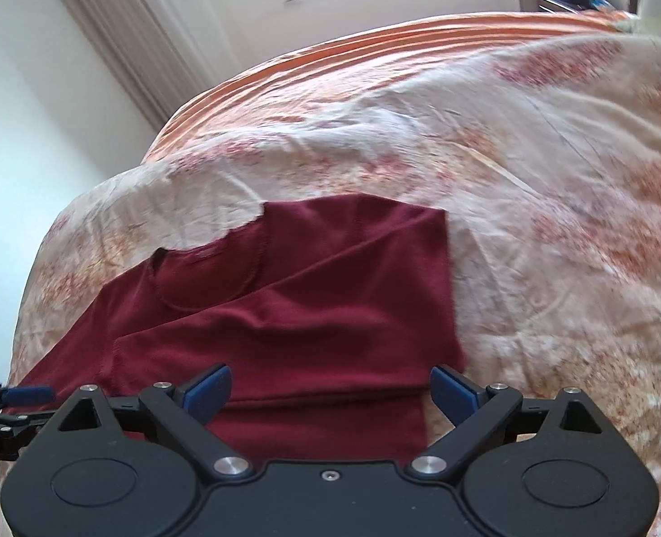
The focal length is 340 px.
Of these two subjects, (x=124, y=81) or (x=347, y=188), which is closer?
(x=347, y=188)

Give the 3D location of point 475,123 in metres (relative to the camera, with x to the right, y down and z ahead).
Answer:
(0.189, -0.192, 0.383)

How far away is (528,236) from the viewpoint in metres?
0.270

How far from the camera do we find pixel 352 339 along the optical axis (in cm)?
26.3

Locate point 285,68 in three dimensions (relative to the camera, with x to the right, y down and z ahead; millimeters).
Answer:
(-152, -684, 1000)

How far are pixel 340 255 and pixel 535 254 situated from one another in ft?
0.580

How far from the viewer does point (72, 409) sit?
6.5 centimetres

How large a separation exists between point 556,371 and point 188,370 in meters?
0.330

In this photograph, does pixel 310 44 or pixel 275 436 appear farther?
pixel 310 44

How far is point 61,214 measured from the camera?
1.863ft

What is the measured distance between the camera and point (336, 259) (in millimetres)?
301

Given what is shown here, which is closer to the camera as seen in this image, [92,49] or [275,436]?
[275,436]

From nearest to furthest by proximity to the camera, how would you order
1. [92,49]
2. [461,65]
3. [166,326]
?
[166,326], [461,65], [92,49]

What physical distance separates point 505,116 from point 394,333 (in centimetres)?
33.1

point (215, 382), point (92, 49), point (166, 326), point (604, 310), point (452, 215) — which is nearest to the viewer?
point (215, 382)

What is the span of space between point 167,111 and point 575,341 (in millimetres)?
2568

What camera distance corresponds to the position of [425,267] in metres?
0.268

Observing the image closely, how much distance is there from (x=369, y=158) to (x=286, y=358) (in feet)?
0.796

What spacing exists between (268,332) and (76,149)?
75.58 inches

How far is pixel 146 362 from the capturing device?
330 mm

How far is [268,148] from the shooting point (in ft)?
1.434

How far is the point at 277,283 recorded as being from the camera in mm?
322

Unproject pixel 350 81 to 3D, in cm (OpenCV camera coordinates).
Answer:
(5.0, -49.1, 78.8)
